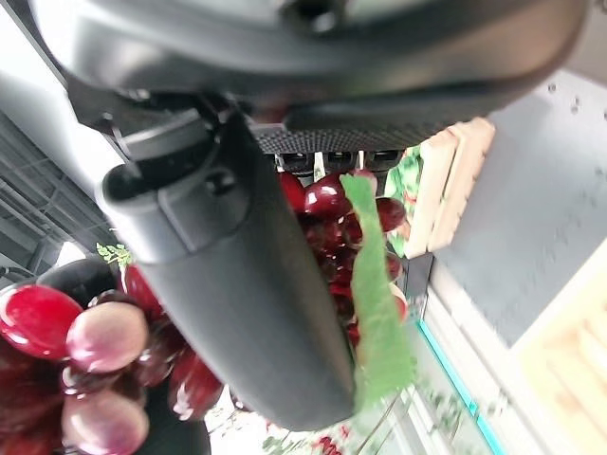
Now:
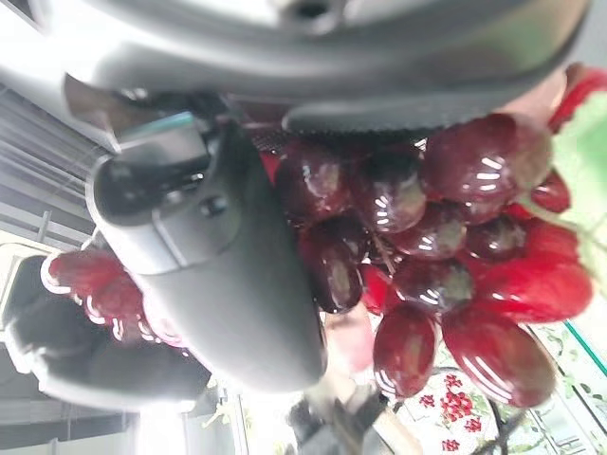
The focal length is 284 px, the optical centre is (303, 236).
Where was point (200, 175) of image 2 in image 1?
moved
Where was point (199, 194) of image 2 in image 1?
moved
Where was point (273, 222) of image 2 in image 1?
moved
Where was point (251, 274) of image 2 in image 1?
moved
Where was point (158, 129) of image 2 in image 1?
moved
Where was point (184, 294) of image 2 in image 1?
moved
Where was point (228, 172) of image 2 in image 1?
on the gripper
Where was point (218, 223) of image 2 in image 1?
moved
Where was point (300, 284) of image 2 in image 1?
moved
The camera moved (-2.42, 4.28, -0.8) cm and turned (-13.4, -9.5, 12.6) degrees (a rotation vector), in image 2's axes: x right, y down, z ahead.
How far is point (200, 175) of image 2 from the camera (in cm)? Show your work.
In image 1: it moved, so can't triangulate
Depth by eye ≈ 6.0 cm
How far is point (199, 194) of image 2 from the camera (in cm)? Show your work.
In image 1: it moved, so can't triangulate
Depth by eye ≈ 5.5 cm
